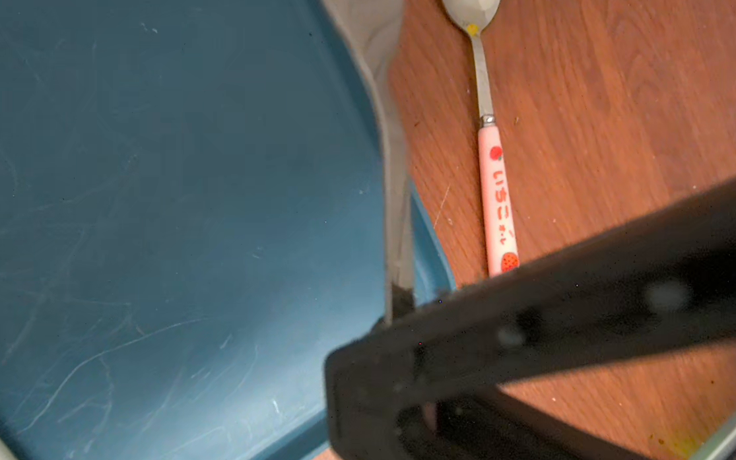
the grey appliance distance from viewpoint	grey appliance not visible
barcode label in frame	false
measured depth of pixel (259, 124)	0.19 m
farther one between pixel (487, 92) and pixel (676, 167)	pixel (676, 167)
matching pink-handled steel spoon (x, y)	(486, 119)
